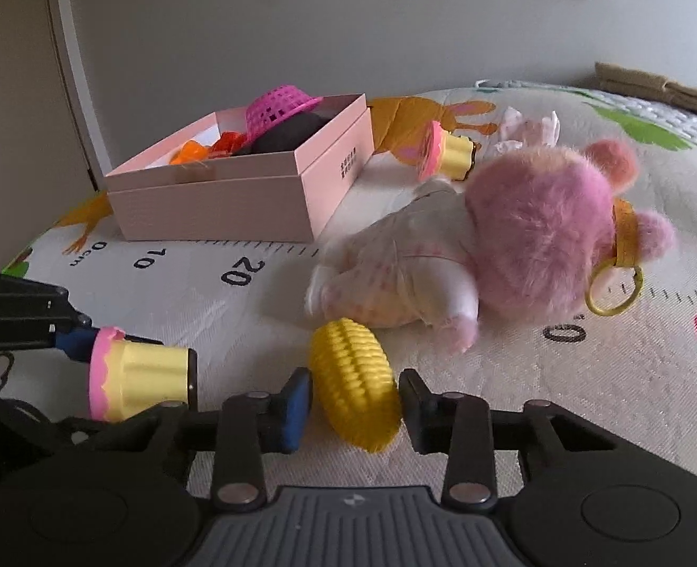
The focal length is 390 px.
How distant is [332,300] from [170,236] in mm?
192

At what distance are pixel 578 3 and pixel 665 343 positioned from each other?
3.764 ft

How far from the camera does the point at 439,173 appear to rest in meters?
0.32

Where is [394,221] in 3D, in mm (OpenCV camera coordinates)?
(23, -31, 195)

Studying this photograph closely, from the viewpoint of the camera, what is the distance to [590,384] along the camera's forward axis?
14.8cm

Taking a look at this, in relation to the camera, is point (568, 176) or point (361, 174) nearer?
point (568, 176)

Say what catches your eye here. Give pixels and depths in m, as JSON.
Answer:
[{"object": "yellow toy corn", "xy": [354, 382], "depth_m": 0.129}]

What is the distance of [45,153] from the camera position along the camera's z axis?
3.863 ft

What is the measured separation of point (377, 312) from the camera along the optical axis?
0.18 meters

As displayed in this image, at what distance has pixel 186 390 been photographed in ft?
0.46

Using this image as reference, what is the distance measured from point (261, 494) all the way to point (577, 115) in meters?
0.51

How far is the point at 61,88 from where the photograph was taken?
116.3 cm

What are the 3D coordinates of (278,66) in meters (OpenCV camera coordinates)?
(-0.229, -0.704, 1.126)

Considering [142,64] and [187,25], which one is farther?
[142,64]

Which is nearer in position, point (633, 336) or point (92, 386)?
point (92, 386)

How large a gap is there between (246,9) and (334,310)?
1261mm

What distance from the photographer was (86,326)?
0.16 metres

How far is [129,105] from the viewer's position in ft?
4.29
